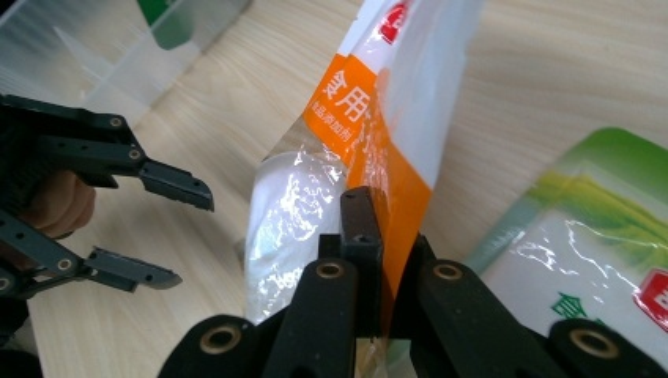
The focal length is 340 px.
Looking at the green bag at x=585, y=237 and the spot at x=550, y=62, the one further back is the spot at x=550, y=62.
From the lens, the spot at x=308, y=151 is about 15.5cm away.
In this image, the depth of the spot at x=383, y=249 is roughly 8.0cm.
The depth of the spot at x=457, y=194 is 18.0cm.
